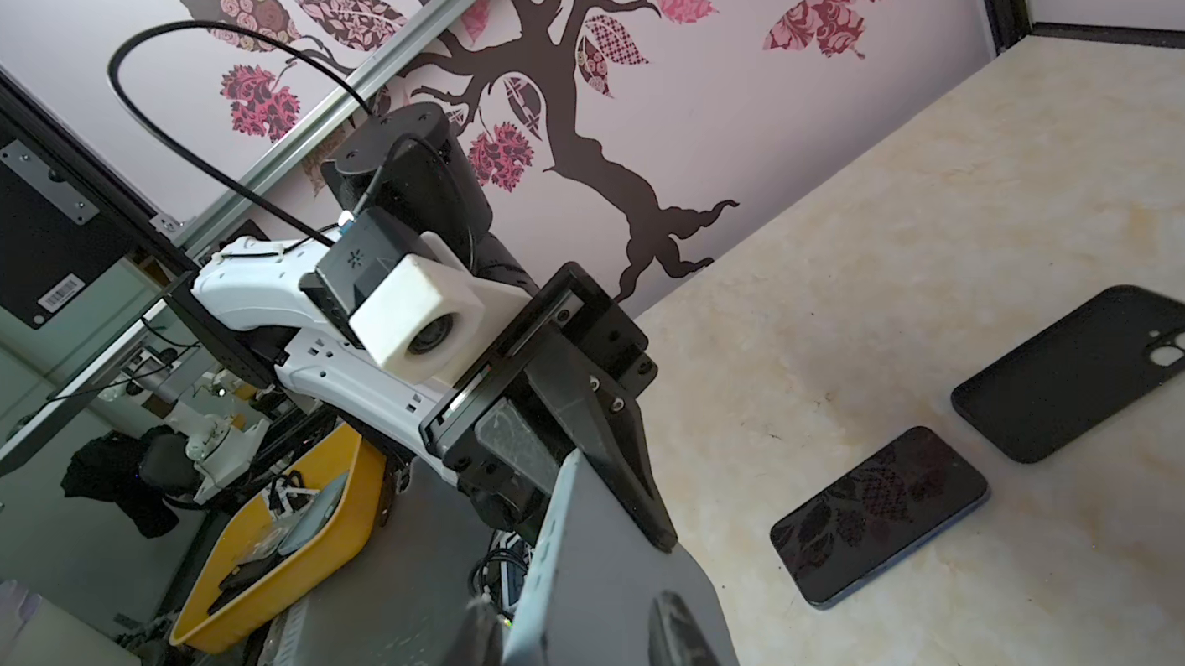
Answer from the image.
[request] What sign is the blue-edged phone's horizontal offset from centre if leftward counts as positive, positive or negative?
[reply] Negative
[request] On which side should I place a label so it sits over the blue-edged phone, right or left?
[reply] Right
